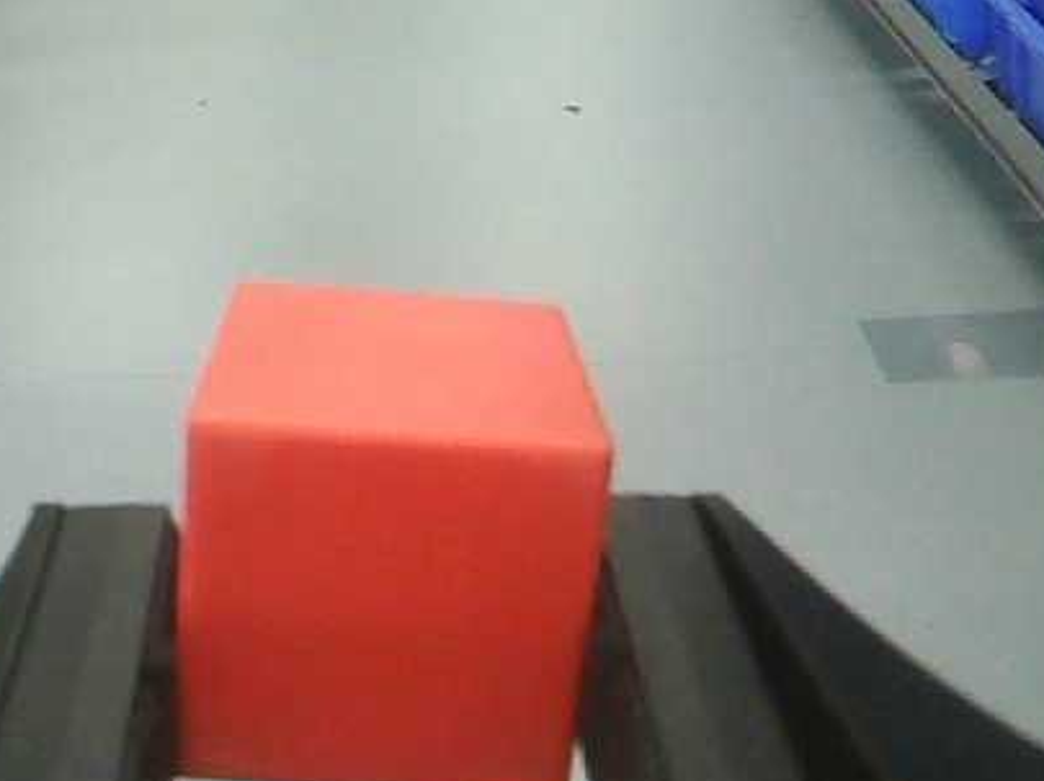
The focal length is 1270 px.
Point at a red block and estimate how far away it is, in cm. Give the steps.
Location: (403, 452)
Endpoints: (187, 526), (601, 556)
Apparent size = sqrt((601 - 187)^2 + (556 - 526)^2) = 415 px
True size: about 3.4 cm
Depth = focal length * true size / apparent size = 1270 * 3.4 / 415 = 10.4 cm
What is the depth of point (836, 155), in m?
2.010
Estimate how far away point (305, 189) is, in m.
2.136
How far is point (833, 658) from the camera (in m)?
0.092
